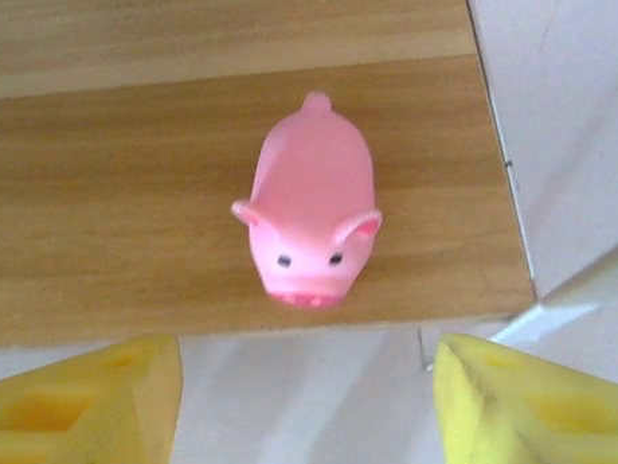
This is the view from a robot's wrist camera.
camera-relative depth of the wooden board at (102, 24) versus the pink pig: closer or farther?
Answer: Farther
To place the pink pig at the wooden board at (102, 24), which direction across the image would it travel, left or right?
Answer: Left
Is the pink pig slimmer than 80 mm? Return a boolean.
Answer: True
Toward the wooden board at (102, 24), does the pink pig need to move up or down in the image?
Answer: Up
